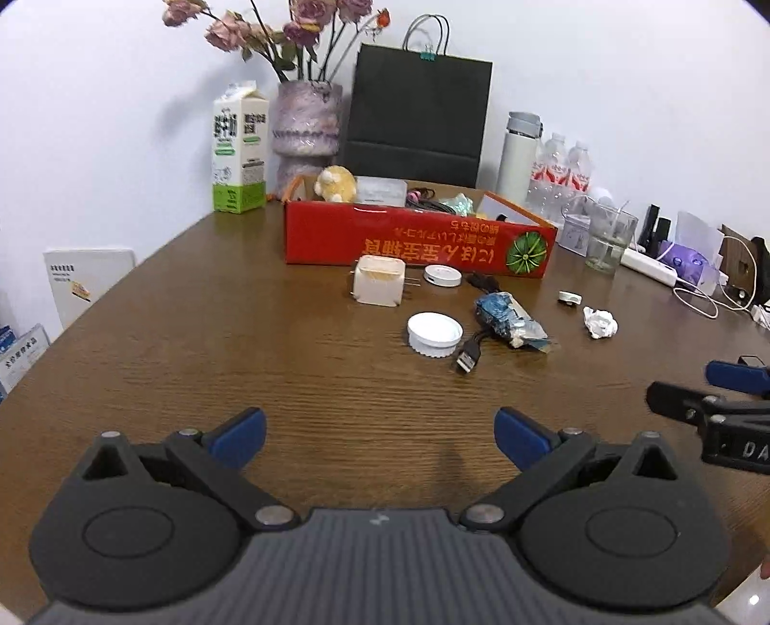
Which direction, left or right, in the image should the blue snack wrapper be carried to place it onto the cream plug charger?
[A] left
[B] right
A

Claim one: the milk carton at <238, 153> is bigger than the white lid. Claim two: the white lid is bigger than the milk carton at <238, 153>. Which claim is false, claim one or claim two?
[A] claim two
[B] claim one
A

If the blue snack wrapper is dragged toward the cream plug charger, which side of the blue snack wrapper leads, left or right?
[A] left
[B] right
A

